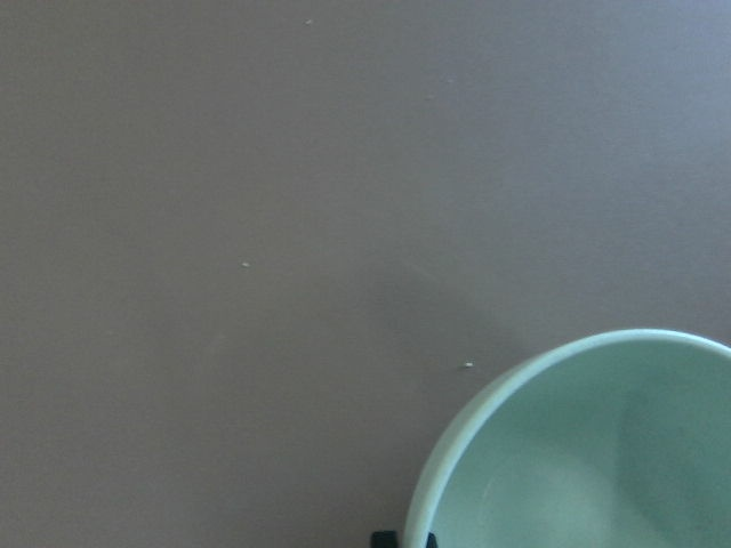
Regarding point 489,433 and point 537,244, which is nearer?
point 489,433

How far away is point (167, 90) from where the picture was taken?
19.7 centimetres

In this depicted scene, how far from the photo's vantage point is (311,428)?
0.197m

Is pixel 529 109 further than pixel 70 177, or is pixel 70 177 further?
pixel 529 109

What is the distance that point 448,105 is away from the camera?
0.214 m

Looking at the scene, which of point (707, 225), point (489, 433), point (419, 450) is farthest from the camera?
point (707, 225)

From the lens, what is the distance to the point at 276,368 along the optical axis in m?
0.197

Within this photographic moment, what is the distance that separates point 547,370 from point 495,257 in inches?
2.17

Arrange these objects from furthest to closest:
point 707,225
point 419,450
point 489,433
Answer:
1. point 707,225
2. point 419,450
3. point 489,433

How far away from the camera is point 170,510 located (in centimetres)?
18.5

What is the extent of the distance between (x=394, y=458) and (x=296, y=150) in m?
0.122

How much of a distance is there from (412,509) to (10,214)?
17.1cm

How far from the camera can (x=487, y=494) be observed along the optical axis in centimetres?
18.2

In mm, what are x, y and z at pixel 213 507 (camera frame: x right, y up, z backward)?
(-54, -82, -188)

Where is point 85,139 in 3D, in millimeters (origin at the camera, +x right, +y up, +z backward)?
(-102, 50, -193)

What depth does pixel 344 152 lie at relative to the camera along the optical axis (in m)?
0.206

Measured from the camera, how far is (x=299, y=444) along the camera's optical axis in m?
0.195

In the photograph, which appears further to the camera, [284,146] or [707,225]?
[707,225]

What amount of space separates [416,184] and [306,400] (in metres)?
0.093

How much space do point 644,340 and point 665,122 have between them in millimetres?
113

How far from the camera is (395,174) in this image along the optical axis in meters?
0.209

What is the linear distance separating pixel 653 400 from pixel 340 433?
109 millimetres

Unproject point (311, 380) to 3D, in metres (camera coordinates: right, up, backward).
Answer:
(-0.020, -0.039, -0.199)
